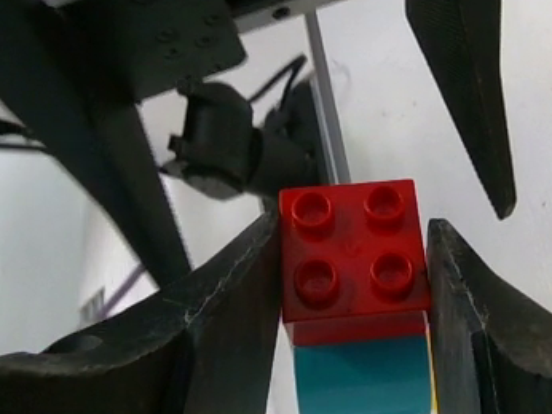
**Question:** Is the surface at [364, 339] out past 8 cm from the camera?
**Answer:** yes

**Question:** I want the one farther from the camera, the surface at [485, 123] or the surface at [348, 177]. Use a full sentence.
**Answer:** Depth comparison of the surface at [485, 123] and the surface at [348, 177]: the farther is the surface at [348, 177].

**Question:** Quick one: depth of the surface at [24, 253]? In centimetres, please. A rough figure will do. Use a full sentence.
**Answer:** Measured from the camera, the surface at [24, 253] is 223 cm away.

**Question:** Range to the surface at [268, 269]? In centimetres, please. A rough figure will do. Use a full sentence.
**Answer:** The range from the camera to the surface at [268, 269] is 13 cm.

**Question:** How far off is the surface at [193, 212] from whoever took this picture? In centimetres, please. A rough figure will do. Use a full sentence.
**Answer:** Looking through the camera, the surface at [193, 212] is about 79 cm away.

**Question:** the surface at [40, 48] further than 28 cm from cam
**Answer:** no

**Question:** What's the as-the-crow-flies distance from the surface at [193, 212] to the surface at [485, 123]? In centimetres, please. A rough figure will do. Use a full sentence.
**Answer:** The real-world distance between the surface at [193, 212] and the surface at [485, 123] is approximately 65 cm.

